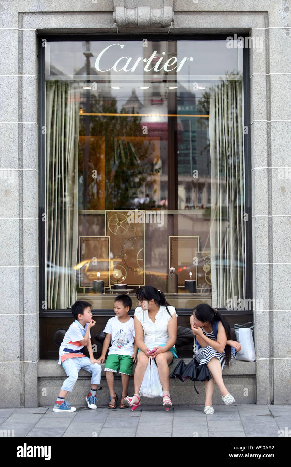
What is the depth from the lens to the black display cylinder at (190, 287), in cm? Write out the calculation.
Opposite edges: (190, 279), (190, 293)
Real span across the line of sight ≈ 19.3 cm
Apparent span = 293 - 279 = 14 px
Focal length ≈ 500 px
Depth = focal length × real span / apparent span = 500 × 19.3 / 14 = 689.3 cm
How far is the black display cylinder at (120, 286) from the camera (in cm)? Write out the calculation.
Opposite edges: (110, 286), (127, 286)
Real span across the line of sight ≈ 23.7 cm
Apparent span = 127 - 110 = 17 px
Depth = focal length × real span / apparent span = 500 × 23.7 / 17 = 697.1 cm
